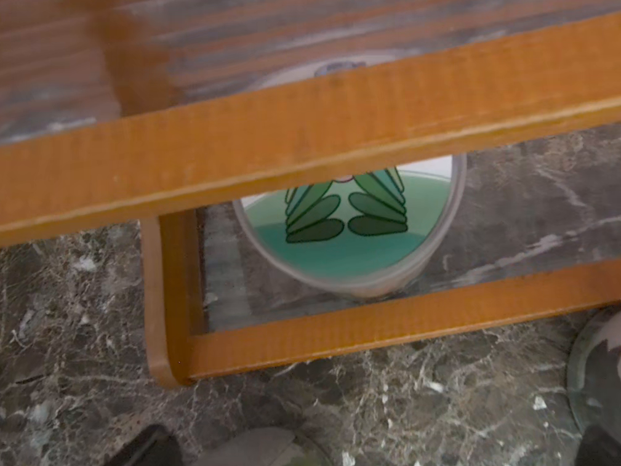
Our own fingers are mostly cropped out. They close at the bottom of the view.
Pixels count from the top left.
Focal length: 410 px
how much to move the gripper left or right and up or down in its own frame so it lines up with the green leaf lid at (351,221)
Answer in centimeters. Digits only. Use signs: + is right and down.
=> -0.7, -2.4
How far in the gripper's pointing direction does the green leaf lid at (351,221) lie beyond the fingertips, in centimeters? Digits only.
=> 5.9
